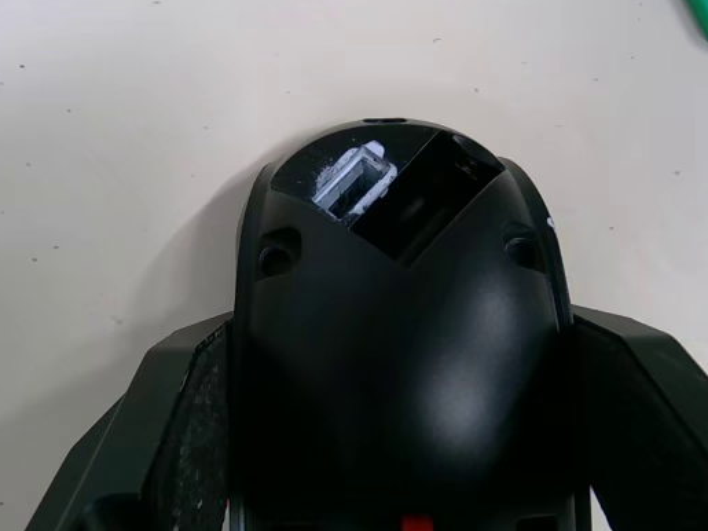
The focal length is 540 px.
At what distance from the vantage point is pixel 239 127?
119mm

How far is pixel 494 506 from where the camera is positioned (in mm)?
76

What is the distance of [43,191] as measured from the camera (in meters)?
0.110

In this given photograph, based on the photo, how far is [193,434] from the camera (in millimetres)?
66

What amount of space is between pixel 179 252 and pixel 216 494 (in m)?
0.051

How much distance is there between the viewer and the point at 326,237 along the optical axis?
90 mm

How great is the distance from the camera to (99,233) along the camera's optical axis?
108mm

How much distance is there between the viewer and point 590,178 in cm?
12.2

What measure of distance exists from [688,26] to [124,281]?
0.492 ft

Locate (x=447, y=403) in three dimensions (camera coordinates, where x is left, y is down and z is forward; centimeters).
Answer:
(-1.3, 2.0, 7.9)

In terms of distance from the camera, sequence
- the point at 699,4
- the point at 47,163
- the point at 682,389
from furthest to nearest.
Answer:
the point at 699,4, the point at 47,163, the point at 682,389

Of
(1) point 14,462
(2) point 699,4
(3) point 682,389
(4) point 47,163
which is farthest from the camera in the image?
(2) point 699,4

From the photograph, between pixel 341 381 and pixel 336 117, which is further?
pixel 336 117

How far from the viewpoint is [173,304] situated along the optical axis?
0.340ft

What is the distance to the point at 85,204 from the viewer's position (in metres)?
0.110

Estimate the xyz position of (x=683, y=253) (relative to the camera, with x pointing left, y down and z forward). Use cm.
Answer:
(-7.1, -0.2, 11.7)

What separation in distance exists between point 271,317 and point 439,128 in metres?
0.049

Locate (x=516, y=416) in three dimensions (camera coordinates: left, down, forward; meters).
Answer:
(-0.024, 0.022, 0.080)

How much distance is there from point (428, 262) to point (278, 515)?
0.144 ft

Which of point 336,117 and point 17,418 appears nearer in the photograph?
point 17,418

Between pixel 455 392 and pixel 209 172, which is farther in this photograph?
pixel 209 172
